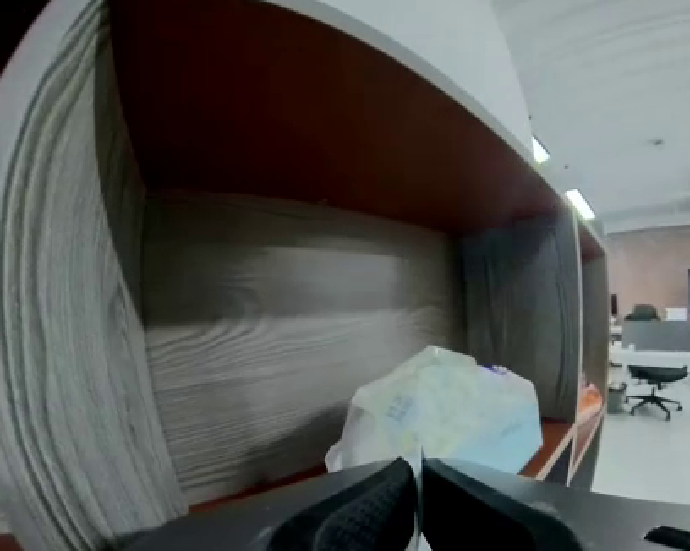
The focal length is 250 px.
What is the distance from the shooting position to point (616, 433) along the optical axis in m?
1.12

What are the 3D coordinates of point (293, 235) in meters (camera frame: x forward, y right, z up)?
(0.195, -0.038, 0.029)

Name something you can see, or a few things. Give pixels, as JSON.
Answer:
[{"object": "pack", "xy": [445, 409]}]

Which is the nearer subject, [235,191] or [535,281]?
[235,191]

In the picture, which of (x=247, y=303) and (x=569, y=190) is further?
(x=569, y=190)

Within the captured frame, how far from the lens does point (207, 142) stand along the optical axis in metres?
0.12

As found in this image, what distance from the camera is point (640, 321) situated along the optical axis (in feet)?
3.86

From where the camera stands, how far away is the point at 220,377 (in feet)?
0.51

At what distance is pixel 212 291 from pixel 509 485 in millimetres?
185

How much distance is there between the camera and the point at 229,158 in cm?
13.9

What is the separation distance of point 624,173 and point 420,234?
160.72 inches

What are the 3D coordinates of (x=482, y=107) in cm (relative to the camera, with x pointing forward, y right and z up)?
(10.6, 6.0, 8.5)

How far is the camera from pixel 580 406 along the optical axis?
220 mm

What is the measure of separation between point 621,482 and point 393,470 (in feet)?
7.05

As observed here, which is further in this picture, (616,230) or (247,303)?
(616,230)

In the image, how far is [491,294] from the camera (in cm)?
24.8

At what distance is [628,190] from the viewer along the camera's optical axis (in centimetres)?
235.6

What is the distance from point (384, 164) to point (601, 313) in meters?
0.44
